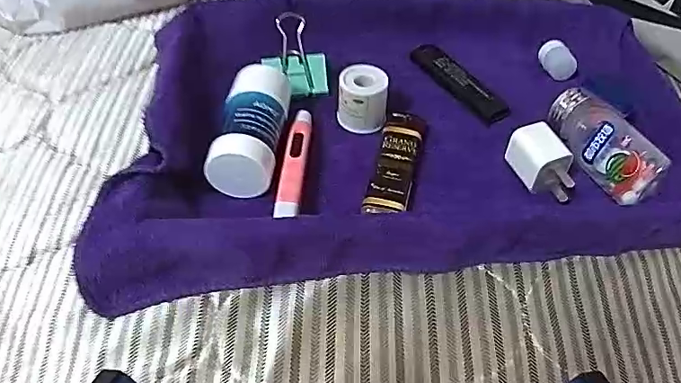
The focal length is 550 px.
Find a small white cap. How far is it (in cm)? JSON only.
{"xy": [556, 59], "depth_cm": 36.1}
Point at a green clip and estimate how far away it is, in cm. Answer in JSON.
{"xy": [297, 69], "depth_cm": 34.3}
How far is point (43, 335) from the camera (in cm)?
24.6
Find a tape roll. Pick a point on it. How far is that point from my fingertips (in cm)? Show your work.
Where the fingertips would meet: at (351, 367), depth: about 13.1 cm
Tape roll: at (363, 97), depth: about 30.9 cm
Ahead = object depth - fingertip depth = 30.9 - 13.1 = 17.8 cm
Right of the fingertips: about 0.7 cm
Down from the fingertips: about -10.7 cm
Distance = sqrt(ahead^2 + right^2 + down^2) = sqrt(17.8^2 + 0.7^2 + (-10.7)^2) = 20.8 cm
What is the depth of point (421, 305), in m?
0.265
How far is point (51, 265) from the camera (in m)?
0.273
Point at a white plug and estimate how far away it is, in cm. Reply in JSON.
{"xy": [536, 158], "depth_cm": 28.8}
